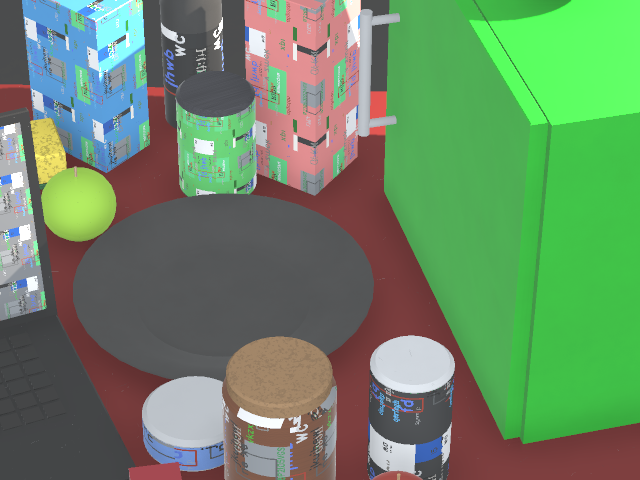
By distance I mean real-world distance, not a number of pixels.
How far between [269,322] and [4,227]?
9.74 inches

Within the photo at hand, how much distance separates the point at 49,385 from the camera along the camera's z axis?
68.09 inches

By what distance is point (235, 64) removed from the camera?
3.553 metres

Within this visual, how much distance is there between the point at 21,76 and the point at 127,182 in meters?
1.592

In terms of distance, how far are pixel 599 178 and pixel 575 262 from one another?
7.9 centimetres

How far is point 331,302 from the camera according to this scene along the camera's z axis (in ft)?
5.976

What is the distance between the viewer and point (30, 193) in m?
1.740

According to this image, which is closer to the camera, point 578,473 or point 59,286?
point 578,473

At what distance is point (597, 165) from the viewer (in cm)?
153.2

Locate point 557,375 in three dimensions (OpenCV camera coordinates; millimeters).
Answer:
(192, 109, 1656)

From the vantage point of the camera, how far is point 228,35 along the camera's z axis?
3.626 meters

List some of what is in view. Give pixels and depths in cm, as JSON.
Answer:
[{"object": "can", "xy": [216, 134], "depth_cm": 189.3}]

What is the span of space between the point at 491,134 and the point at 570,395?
0.768 ft

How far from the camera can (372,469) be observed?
1.644m

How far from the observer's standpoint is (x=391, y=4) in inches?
72.03

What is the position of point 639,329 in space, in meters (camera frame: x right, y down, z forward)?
(0.257, 0.072, 1.648)

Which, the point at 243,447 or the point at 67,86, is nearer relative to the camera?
the point at 243,447
